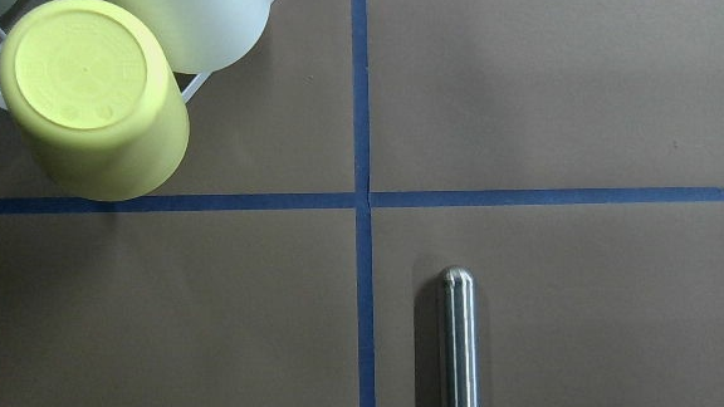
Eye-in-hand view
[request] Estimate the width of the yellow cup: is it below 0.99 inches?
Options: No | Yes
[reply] No
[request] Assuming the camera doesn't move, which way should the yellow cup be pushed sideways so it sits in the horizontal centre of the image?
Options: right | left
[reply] right
